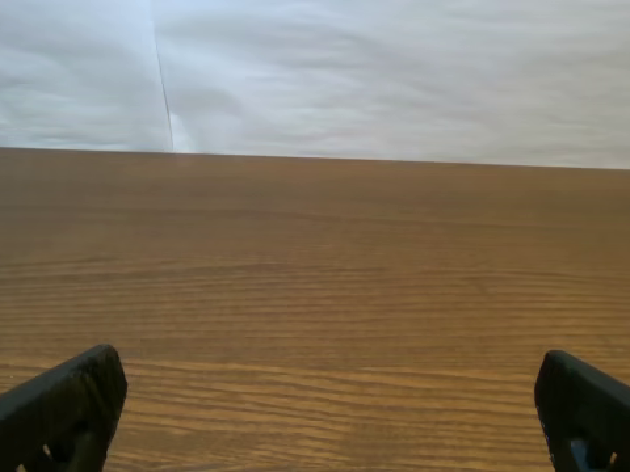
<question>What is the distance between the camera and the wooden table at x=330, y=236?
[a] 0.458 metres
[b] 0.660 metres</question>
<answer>a</answer>
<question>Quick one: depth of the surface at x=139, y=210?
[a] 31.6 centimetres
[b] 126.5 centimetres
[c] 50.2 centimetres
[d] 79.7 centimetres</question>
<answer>c</answer>
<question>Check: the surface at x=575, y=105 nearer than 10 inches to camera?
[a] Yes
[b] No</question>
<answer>b</answer>
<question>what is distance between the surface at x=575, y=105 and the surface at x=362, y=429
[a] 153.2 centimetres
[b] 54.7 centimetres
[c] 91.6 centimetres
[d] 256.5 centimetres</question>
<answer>b</answer>
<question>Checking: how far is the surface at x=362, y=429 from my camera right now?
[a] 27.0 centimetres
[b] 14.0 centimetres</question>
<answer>a</answer>
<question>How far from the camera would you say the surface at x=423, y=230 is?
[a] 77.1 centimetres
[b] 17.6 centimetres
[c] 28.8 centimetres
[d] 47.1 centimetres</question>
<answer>d</answer>
